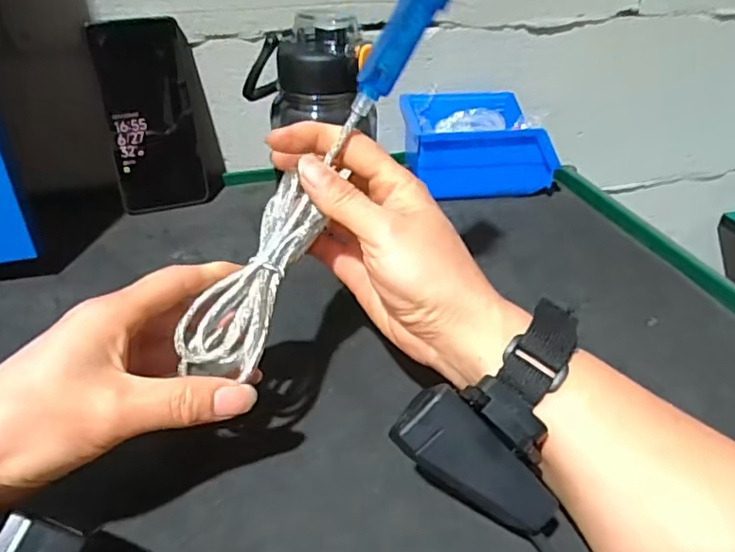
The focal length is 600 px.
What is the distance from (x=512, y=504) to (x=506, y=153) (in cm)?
37.0

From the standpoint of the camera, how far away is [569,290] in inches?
17.59

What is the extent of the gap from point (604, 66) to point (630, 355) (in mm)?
400

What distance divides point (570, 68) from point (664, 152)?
183 mm

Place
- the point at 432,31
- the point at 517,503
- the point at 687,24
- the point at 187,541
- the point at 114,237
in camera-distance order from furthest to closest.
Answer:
the point at 687,24 → the point at 432,31 → the point at 114,237 → the point at 187,541 → the point at 517,503

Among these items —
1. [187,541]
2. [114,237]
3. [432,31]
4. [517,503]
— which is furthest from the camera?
[432,31]

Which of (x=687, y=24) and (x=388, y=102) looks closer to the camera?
(x=388, y=102)

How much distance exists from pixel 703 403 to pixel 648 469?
13.5cm

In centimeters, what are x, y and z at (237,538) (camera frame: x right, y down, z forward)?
(-6.0, 12.1, 27.7)

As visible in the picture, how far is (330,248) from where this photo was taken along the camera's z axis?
13.75 inches

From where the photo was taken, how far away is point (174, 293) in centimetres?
28.8

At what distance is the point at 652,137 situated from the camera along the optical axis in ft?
2.366

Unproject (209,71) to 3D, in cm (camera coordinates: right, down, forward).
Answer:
(-14.4, -18.7, 54.9)

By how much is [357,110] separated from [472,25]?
34.4 centimetres

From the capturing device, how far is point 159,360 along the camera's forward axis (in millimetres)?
306

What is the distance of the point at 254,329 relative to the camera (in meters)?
0.290

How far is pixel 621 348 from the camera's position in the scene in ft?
1.317

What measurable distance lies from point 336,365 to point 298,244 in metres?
0.101

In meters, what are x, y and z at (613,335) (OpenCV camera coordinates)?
(0.169, 0.041, 0.412)

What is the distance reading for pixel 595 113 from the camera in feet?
2.254

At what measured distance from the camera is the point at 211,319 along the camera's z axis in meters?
0.299

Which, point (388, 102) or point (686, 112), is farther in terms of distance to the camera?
point (686, 112)
